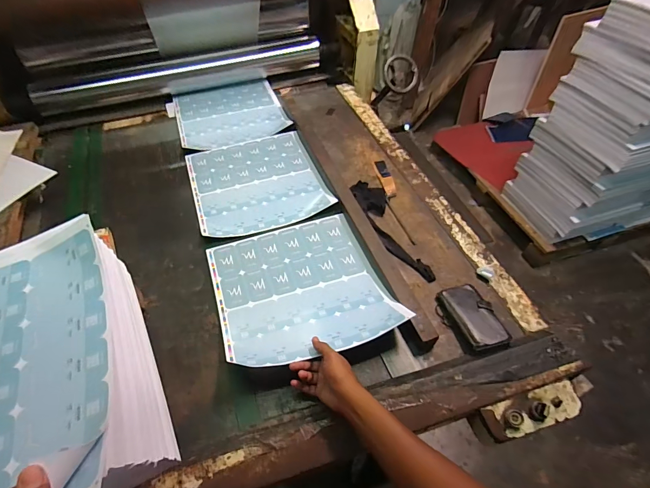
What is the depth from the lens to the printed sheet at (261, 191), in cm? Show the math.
Edge pixels: (199, 229), (336, 197)
Real size across the line of sight ≈ 39.9 cm
Apparent size = √((336 − 199)² + (229 − 197)²) = 141 px
Focal length ≈ 350 px
Distance from the camera = focal length × real size / apparent size = 350 × 39.9 / 141 = 99.0 cm
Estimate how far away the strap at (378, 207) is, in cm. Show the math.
Edge pixels: (366, 182), (426, 281)
Real size across the line of sight ≈ 28.6 cm
Apparent size = √((426 − 366)² + (281 − 182)²) = 116 px
Distance from the camera = focal length × real size / apparent size = 350 × 28.6 / 116 = 86.3 cm
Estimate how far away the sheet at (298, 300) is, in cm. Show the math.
Edge pixels: (226, 361), (412, 310)
Real size across the line of sight ≈ 41.9 cm
Apparent size = √((412 − 226)² + (361 − 310)²) = 193 px
Distance from the camera = focal length × real size / apparent size = 350 × 41.9 / 193 = 76.0 cm
